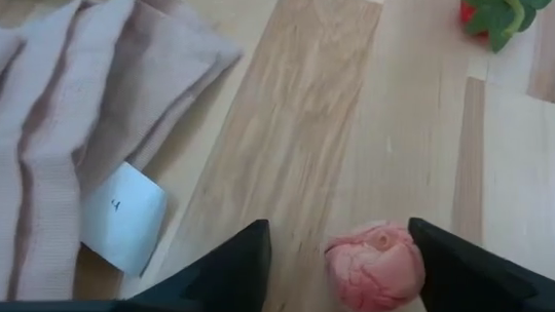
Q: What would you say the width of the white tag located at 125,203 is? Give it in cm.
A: roughly 2.3 centimetres
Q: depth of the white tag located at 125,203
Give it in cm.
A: roughly 9.8 centimetres
